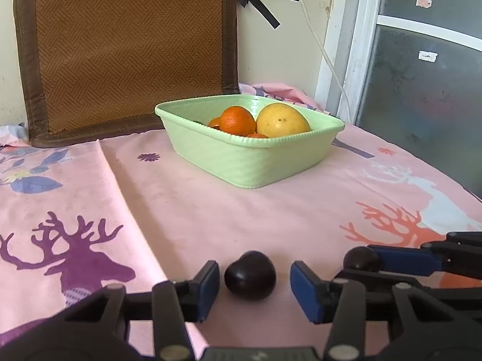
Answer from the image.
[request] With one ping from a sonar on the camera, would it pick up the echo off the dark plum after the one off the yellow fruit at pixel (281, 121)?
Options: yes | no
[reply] no
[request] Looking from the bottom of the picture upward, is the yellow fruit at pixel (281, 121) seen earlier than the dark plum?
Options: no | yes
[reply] no
